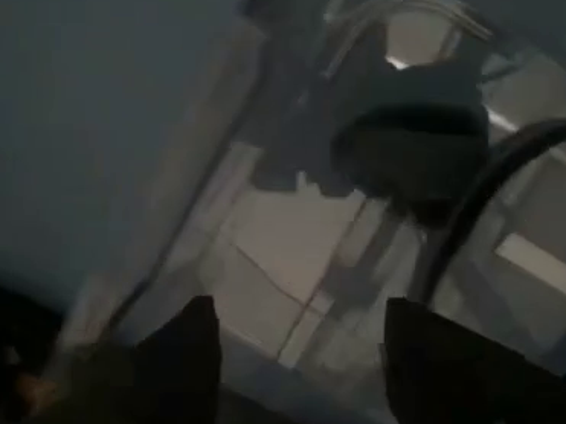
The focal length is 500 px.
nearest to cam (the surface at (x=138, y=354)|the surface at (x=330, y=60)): The surface at (x=138, y=354).
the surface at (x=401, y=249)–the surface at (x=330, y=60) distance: 7.3 cm.
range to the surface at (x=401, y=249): 18.6 cm.
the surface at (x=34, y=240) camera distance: 20.1 cm.
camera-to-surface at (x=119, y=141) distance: 18.5 cm.
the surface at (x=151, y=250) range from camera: 19.7 cm.
